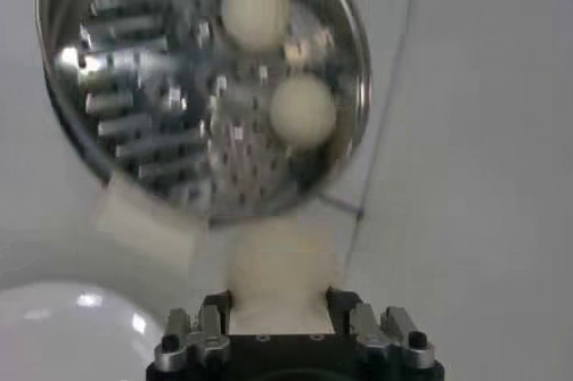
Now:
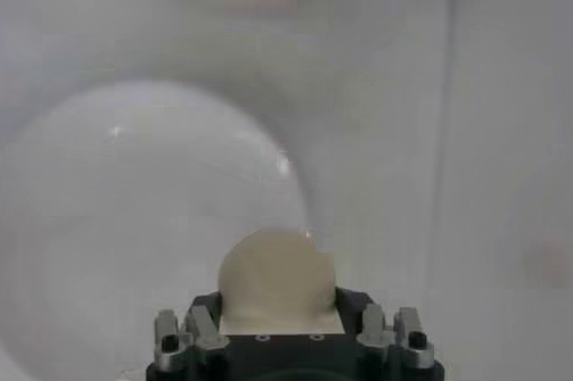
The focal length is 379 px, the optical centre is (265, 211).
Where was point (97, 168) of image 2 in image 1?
[1, 342]
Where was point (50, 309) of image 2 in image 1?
out of view
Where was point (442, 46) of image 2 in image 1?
[342, 257]
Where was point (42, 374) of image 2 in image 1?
out of view
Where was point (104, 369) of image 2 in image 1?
out of view
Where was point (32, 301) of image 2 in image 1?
out of view
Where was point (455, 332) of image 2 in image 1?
out of view
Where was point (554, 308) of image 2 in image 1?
out of view
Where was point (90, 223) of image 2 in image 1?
out of view
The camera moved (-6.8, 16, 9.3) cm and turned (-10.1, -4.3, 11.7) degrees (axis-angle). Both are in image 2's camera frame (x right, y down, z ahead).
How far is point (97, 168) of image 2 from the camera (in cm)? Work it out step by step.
Same point in image 1: (1, 342)
Lens distortion: small
Without the rotation = (1, 342) rotated by (10.1, 4.3, -11.7) degrees = (75, 310)
Parallax in y = 310 - 168 = 142 px
Pixels from centre = 310 - 211 = 99 px
Depth = (focal length × move down - pixels from centre × move ahead) / parallax = (379 × 16 - 99 × 9.3) / 142 = (6064 - 920.7) / 142 = 5143.3 / 142 = 36.2 cm
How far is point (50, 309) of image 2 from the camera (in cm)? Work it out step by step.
Same point in image 1: out of view, so can't triangulate
Estimated depth ≈ 34.8 cm
